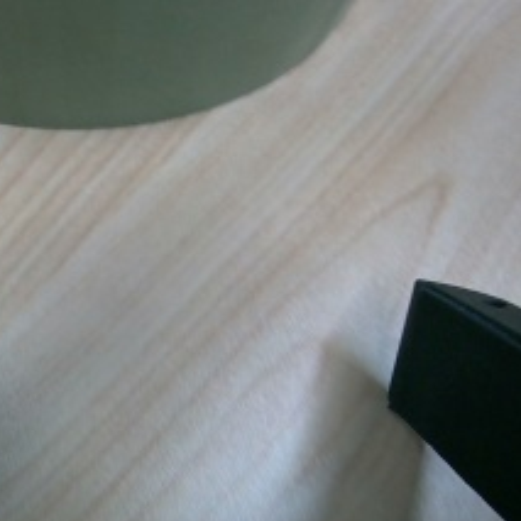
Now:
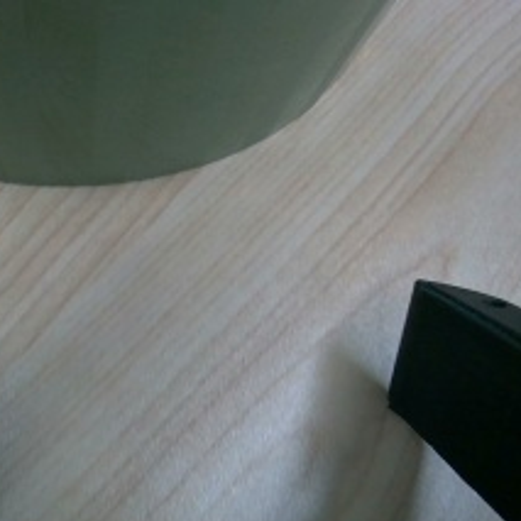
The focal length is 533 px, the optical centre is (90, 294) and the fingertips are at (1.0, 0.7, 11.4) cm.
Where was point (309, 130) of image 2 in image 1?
[311, 75]
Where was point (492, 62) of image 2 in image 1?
[481, 11]
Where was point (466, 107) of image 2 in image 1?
[458, 52]
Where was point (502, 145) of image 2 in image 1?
[492, 85]
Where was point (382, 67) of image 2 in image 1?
[378, 17]
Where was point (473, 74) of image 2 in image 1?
[463, 22]
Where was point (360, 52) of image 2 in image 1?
[357, 4]
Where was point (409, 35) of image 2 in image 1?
out of view
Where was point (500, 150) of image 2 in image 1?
[490, 90]
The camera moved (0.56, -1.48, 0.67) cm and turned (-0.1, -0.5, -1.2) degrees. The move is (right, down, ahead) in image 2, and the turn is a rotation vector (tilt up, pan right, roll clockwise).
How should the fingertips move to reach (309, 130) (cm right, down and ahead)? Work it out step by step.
Match in image 1: (311, 75)
Lens distortion: small
With the camera's turn undone = (311, 75) rotated by (0.1, 0.5, 1.2) degrees = (321, 78)
Disparity in y = 78 - 130 = -52 px
Pixels from centre = 78 - 294 = -216 px
Depth = (focal length · move down - pixels from centre · move ahead) / disparity = (533 · (-1.48) - (-216) · 0.67) / (-52) = (-788.84 - (-144.72)) / (-52) = -644.12 / (-52) = 12.4 cm
Right of the camera = (x - centre x) · depth / focal length = (309 - 90) · 12.4 / 533 = 5.1 cm
Down from the camera = (y - centre y) · depth / focal length = (130 - 294) · 12.4 / 533 = -3.8 cm
From the fingertips = (right, down, depth) - fingertips = (5.1, -3.8, 12.4) - (1.0, 0.7, 11.4) = (4.1, -4.5, 1.0) cm
Between the fingers? no
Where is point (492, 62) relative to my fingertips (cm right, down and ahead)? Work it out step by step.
Match in image 1: (481, 11)
Lens distortion: small
With the camera's turn undone = (481, 11) rotated by (0.1, 0.5, 1.2) degrees = (494, 16)
Disparity in y = 16 - 62 = -46 px
Pixels from centre = 16 - 294 = -278 px
Depth = (focal length · move down - pixels from centre · move ahead) / disparity = (533 · (-1.48) - (-278) · 0.67) / (-46) = (-788.84 - (-186.26)) / (-46) = -602.58 / (-46) = 13.1 cm
Right of the camera ≈ 10.0 cm
Down from the camera ≈ -5.8 cm
From the fingertips = (right, down, depth) - fingertips = (10.0, -5.8, 13.1) - (1.0, 0.7, 11.4) = (9.0, -6.5, 1.7) cm
Between the fingers? no
